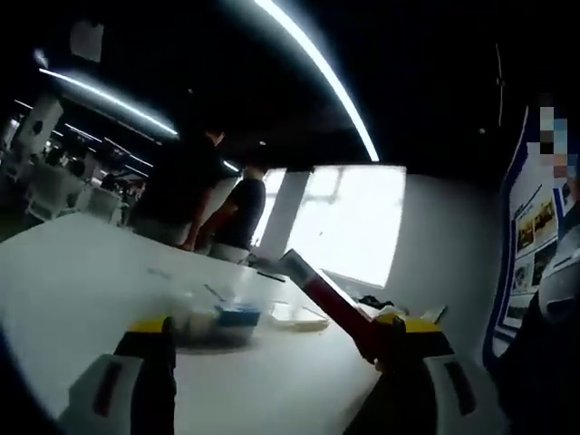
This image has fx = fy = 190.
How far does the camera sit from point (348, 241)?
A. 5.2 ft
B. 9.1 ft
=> B
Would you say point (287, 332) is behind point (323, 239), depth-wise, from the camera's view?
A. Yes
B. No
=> B
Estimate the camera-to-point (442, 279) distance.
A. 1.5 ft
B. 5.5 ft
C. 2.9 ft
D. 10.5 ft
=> B
